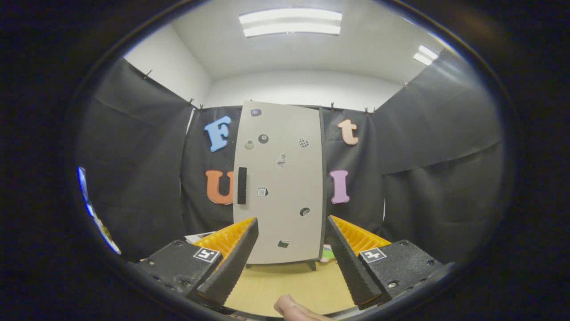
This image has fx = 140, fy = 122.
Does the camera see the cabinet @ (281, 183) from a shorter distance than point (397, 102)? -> Yes.
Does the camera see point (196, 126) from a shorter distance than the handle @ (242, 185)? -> No.
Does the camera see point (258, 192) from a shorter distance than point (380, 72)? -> Yes.
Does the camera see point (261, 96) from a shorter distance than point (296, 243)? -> No.
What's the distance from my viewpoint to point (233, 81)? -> 173.4 cm.
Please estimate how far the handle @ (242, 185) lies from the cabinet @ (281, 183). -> 14.3 cm.
